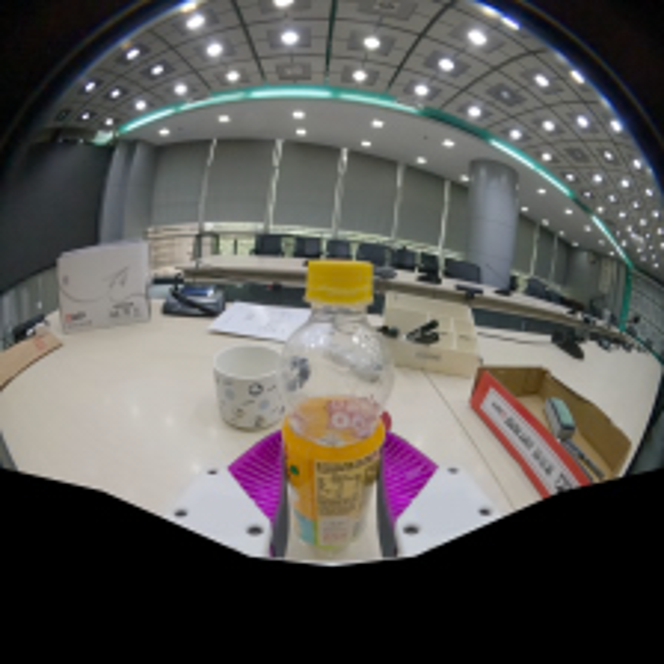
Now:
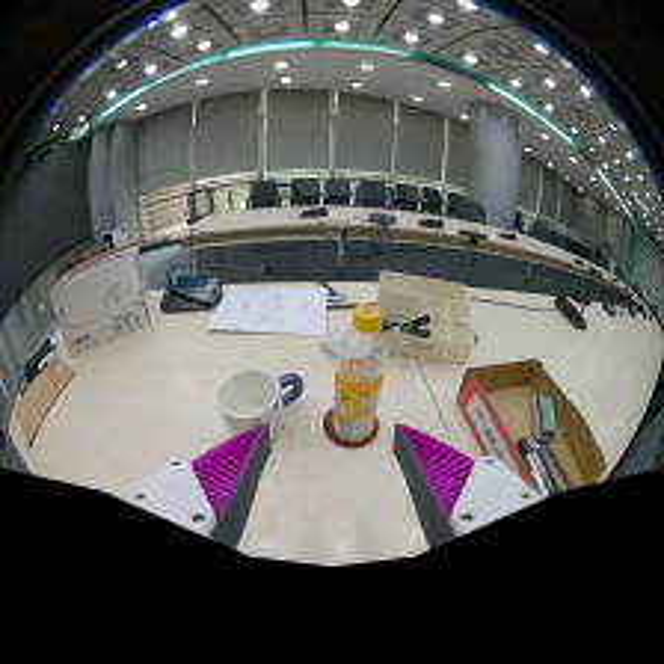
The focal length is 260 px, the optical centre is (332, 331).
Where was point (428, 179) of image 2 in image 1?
[426, 244]
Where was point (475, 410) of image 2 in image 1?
[493, 405]
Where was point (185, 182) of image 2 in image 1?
[193, 222]
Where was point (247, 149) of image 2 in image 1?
[256, 199]
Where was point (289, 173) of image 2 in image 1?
[293, 229]
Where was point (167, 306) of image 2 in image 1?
[169, 309]
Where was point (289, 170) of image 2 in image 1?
[293, 226]
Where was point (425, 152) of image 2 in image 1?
[425, 216]
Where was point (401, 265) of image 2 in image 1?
hidden
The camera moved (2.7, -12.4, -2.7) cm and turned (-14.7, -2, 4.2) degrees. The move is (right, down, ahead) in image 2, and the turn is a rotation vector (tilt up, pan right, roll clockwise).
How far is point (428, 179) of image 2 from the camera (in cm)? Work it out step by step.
In image 1: (426, 244)
Lens distortion: too large to triangulate
Estimated depth: about 483.7 cm
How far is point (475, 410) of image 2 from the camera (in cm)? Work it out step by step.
In image 1: (493, 405)
Lens distortion: too large to triangulate
Estimated depth: about 37.4 cm
